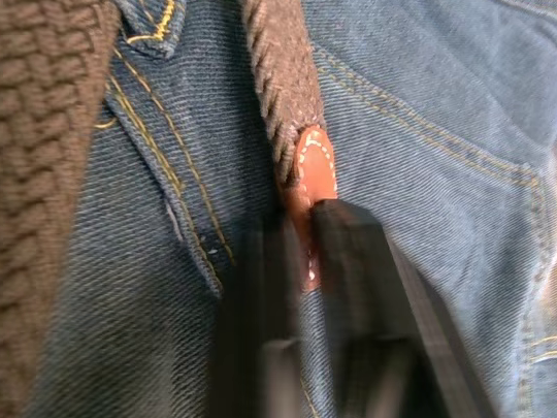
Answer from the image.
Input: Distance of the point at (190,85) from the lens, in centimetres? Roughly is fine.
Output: Around 9 centimetres
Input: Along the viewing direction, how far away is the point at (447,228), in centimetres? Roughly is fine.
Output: Around 14 centimetres
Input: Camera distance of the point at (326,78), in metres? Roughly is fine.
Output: Around 0.12 metres
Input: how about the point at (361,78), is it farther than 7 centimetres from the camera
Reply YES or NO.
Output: YES
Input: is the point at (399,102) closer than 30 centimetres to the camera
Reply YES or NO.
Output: YES
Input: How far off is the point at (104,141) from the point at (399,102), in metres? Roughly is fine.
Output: Around 0.10 metres
